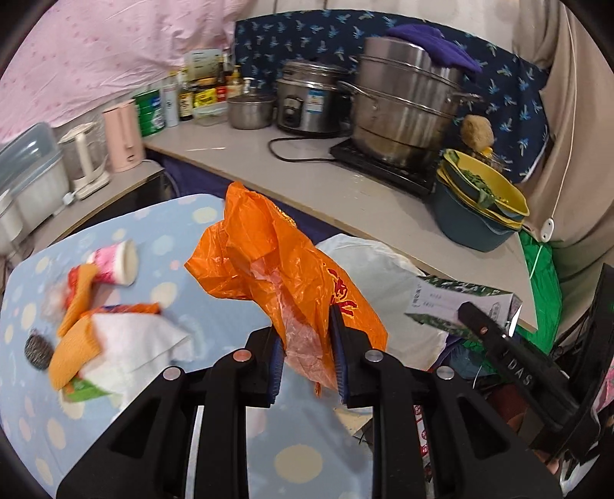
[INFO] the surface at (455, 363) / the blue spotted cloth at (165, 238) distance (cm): 92.6
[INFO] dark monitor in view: nope
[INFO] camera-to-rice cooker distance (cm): 62.7
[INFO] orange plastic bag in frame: yep
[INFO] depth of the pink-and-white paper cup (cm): 27.4
